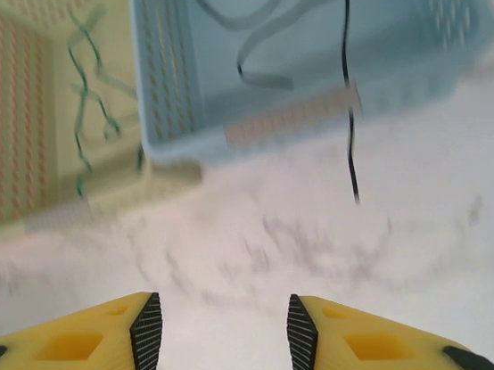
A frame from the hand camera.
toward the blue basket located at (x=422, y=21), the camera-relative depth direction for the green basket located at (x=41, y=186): closer
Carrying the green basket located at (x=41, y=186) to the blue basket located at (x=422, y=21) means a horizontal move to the right in the frame.
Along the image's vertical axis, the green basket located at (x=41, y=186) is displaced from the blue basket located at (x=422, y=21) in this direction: down.
